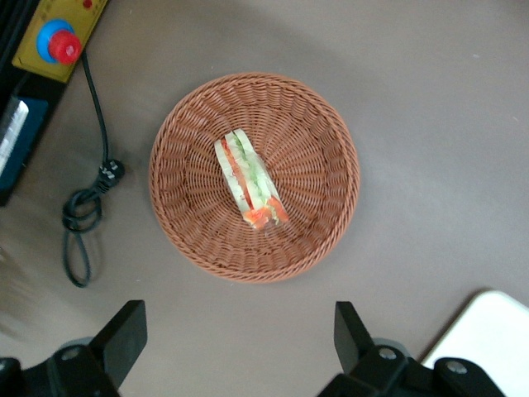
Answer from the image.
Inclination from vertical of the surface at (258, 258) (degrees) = 33
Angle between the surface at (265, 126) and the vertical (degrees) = 89
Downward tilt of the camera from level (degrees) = 82
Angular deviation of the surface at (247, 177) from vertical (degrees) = 42
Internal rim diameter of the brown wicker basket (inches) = 10.7
